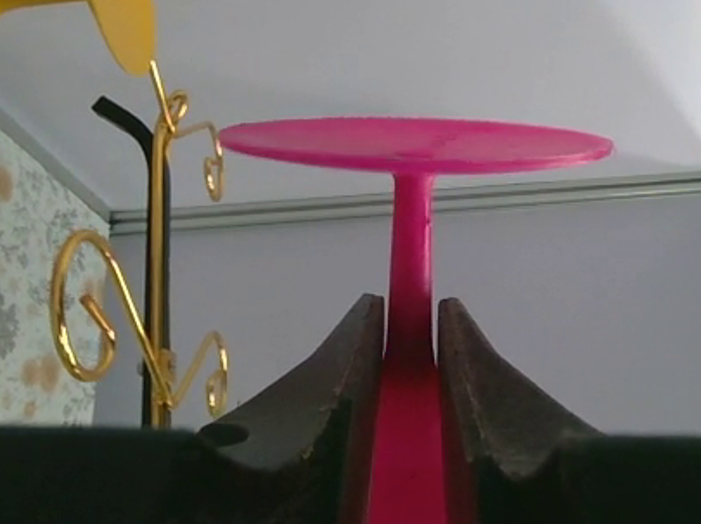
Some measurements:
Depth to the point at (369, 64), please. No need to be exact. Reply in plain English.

The distance from the camera to the point at (369, 64) is 69 centimeters.

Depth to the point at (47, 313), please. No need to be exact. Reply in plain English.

The distance from the camera to the point at (47, 313) is 80 centimeters.

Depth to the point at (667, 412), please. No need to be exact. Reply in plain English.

The distance from the camera to the point at (667, 412) is 90 centimeters.

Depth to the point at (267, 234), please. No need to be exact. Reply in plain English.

The distance from the camera to the point at (267, 234) is 103 centimeters.

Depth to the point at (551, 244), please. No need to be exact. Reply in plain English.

The distance from the camera to the point at (551, 244) is 99 centimeters.

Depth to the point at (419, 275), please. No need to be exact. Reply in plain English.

The distance from the camera to the point at (419, 275) is 13 centimeters.

